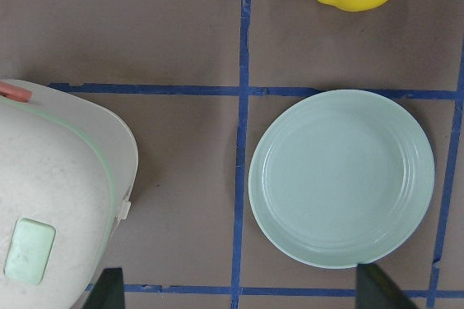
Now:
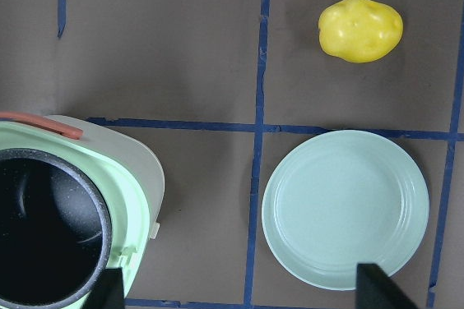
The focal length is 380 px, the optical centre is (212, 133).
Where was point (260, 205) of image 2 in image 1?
[246, 177]
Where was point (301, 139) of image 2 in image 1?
[291, 102]
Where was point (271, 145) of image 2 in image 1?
[258, 110]
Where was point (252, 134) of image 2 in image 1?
[237, 98]
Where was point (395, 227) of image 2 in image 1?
[396, 198]
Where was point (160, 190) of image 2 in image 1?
[131, 163]
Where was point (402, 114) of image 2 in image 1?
[405, 71]
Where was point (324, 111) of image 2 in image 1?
[317, 70]
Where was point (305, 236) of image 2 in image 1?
[297, 210]
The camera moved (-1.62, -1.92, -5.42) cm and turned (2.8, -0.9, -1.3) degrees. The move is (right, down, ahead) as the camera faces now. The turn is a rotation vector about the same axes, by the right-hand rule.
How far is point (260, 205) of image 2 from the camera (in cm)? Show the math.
In image 1: (246, 177)
Lens distortion: small
Corrected for the turn = (246, 177) rotated by (-2.8, 0.9, 1.3) degrees = (251, 197)
Parallax in x = 251 - 260 = -9 px, too small to triangulate
Depth: about 48.9 cm
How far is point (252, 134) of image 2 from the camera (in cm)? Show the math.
In image 1: (237, 98)
Lens distortion: small
Corrected for the turn = (237, 98) rotated by (-2.8, 0.9, 1.3) degrees = (243, 117)
Parallax in y = 117 - 134 = -17 px
Pixels from centre = 117 - 133 = -16 px
Depth = (focal length * move down - pixels from centre * move ahead) / parallax = (380 * (-1.92) - (-16) * (-5.42)) / (-17) = (-729.6 - 86.72) / (-17) = -816.32 / (-17) = 48.0 cm
